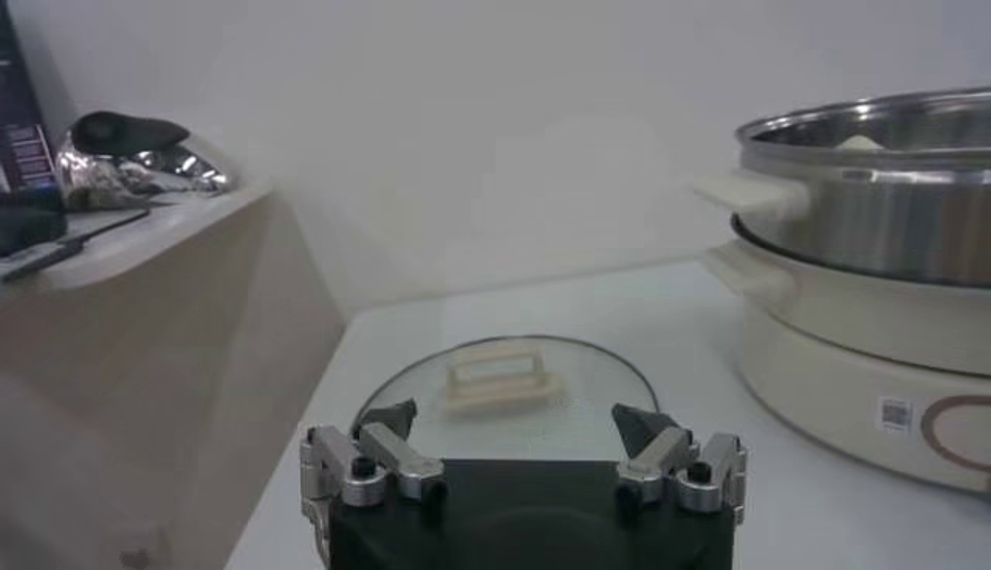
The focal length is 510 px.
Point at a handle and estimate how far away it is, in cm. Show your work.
Position in the image: (748, 192)
Edge pixels: (691, 183), (808, 203)
Apparent size = sqrt((808 - 691)^2 + (203 - 183)^2) = 119 px
Physical size: about 8.4 cm
Distance from the camera = focal length * physical size / apparent size = 510 * 8.4 / 119 = 36.0 cm
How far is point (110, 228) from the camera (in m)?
0.467
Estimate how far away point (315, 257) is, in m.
0.731
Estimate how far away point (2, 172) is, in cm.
63.6
